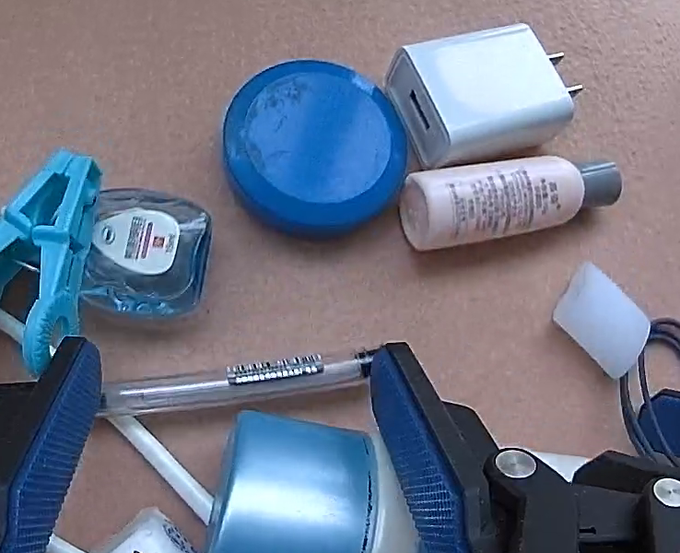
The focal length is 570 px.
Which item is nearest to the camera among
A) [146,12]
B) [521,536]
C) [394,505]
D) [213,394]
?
[521,536]

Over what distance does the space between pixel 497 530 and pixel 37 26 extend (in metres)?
0.18

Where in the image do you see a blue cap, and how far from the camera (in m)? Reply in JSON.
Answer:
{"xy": [288, 503], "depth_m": 0.102}

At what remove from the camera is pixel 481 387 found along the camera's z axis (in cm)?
14.8

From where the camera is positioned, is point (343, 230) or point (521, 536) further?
point (343, 230)

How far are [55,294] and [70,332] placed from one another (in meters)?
0.01

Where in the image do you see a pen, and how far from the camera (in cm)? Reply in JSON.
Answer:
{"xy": [196, 383], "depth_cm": 12.7}

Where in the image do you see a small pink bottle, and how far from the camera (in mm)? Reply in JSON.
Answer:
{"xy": [500, 199], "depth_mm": 143}

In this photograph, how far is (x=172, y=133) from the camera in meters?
0.15

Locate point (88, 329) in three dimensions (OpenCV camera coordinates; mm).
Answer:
(-62, 14, 131)

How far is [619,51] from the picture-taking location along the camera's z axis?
0.19 meters

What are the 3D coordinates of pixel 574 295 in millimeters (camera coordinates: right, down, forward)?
(67, 7, 151)

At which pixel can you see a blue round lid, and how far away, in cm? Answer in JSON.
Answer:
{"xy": [311, 148], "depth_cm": 14.1}

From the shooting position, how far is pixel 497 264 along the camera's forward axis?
0.519 feet

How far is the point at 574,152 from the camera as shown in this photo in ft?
0.57

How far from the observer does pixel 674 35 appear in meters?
0.21

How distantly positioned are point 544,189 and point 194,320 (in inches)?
3.87

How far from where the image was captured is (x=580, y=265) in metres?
0.16

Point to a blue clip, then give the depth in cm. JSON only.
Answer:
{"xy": [62, 267], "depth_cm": 11.2}

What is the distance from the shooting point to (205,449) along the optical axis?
13.0 centimetres

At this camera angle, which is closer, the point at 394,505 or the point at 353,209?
the point at 394,505

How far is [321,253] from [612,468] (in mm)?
92
